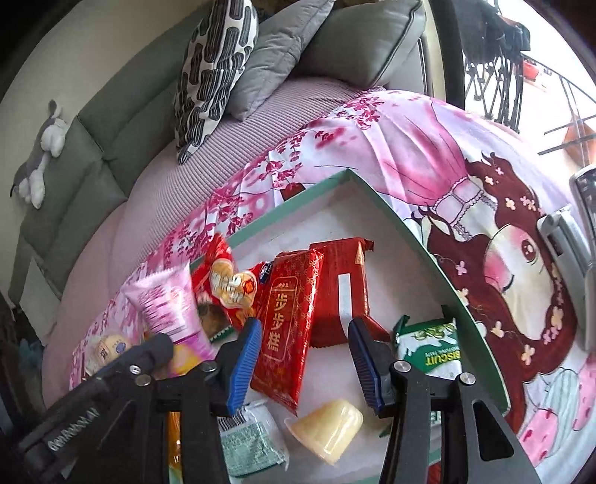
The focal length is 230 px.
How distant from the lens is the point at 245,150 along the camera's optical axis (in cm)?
34.0

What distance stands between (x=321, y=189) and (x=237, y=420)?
0.668ft

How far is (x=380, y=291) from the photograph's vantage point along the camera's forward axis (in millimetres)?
156

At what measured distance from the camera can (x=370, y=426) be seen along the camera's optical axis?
11.9 cm

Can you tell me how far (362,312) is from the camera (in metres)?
0.136

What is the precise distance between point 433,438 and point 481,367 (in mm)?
55

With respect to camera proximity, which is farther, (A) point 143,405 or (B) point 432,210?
(B) point 432,210

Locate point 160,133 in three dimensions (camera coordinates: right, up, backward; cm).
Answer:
(-50.7, 46.4, -60.7)

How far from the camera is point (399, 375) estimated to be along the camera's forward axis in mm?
69

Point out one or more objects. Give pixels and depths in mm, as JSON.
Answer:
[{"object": "green tray", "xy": [386, 214], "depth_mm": 172}, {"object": "red packet", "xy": [289, 328], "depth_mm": 145}]

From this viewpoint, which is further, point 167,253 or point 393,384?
point 167,253

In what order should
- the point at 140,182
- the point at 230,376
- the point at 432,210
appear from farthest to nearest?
the point at 140,182 > the point at 432,210 > the point at 230,376

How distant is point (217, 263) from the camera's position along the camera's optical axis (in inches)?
6.72

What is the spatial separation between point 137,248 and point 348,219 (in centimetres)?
40.7

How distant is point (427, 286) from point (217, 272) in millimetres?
154

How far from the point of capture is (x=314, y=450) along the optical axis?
3.77 inches

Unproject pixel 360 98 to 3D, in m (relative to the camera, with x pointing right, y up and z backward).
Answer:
(0.095, 0.271, -0.299)

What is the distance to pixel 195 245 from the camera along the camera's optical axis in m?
0.282
